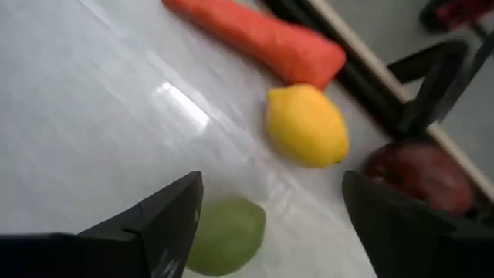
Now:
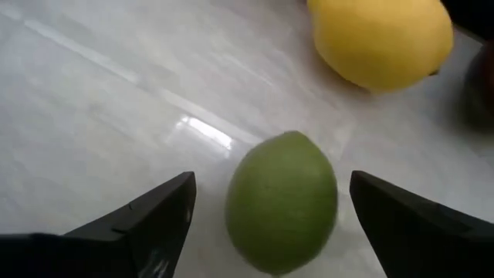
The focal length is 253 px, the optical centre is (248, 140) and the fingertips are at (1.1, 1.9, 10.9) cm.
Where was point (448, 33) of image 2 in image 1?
[345, 144]
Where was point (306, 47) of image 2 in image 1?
[262, 116]
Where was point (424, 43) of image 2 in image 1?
[331, 148]
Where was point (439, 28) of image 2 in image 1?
[341, 140]
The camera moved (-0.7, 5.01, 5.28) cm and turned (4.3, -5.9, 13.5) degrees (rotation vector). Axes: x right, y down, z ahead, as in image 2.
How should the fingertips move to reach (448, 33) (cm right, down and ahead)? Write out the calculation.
Match in image 1: (345, 144)
Lens distortion: small
Corrected for the turn = (345, 144) rotated by (-4.3, 5.9, -13.5) degrees = (376, 136)
Disparity in y = 136 - 33 = 103 px
Pixels from centre = 136 - 140 = -4 px
Depth = (focal length * move down - pixels from centre * move ahead) / disparity = (253 * 5.01 - (-4) * 5.28) / 103 = (1267.53 - (-21.12)) / 103 = 1288.65 / 103 = 12.5 cm
Right of the camera: about 10.0 cm
Down from the camera: about -5.4 cm
Offset = (right, down, depth) - fingertips = (10.0, -5.4, 12.5) - (1.1, 1.9, 10.9) = (8.9, -7.3, 1.6) cm
Would closing now pinch that exact spot? no
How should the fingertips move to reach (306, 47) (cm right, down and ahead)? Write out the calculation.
Match in image 1: (262, 116)
Lens distortion: small
Corrected for the turn = (262, 116) rotated by (-4.3, 5.9, -13.5) degrees = (284, 129)
Disparity in y = 129 - 47 = 82 px
Pixels from centre = 129 - 140 = -11 px
Depth = (focal length * move down - pixels from centre * move ahead) / disparity = (253 * 5.01 - (-11) * 5.28) / 82 = (1267.53 - (-58.08)) / 82 = 1325.61 / 82 = 16.2 cm
Right of the camera = (x - centre x) * depth / focal length = (306 - 248) * 16.2 / 253 = 3.7 cm
Down from the camera = (y - centre y) * depth / focal length = (47 - 140) * 16.2 / 253 = -6.0 cm
Offset = (right, down, depth) - fingertips = (3.7, -6.0, 16.2) - (1.1, 1.9, 10.9) = (2.6, -7.9, 5.3) cm
Would closing now pinch that exact spot? no
